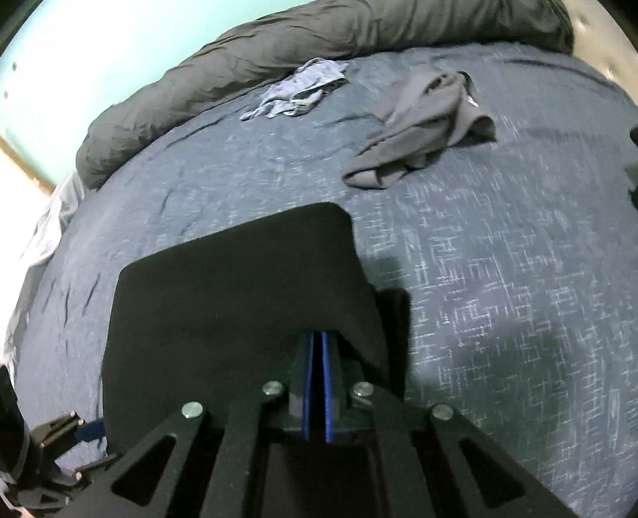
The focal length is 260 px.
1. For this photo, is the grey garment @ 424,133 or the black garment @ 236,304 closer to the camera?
the black garment
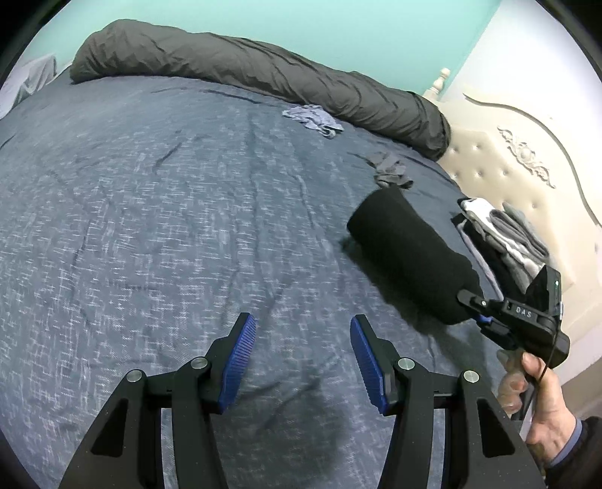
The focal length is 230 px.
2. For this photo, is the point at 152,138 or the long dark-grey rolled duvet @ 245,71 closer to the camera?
the point at 152,138
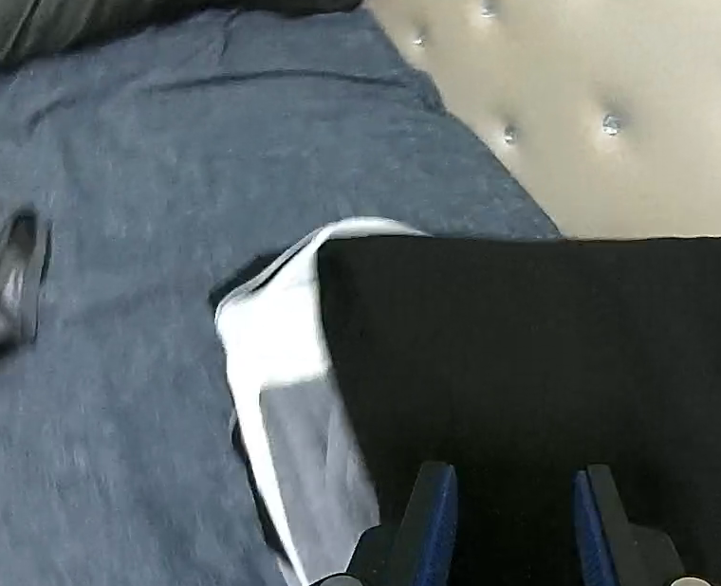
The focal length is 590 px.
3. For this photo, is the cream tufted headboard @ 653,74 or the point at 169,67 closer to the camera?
the cream tufted headboard @ 653,74
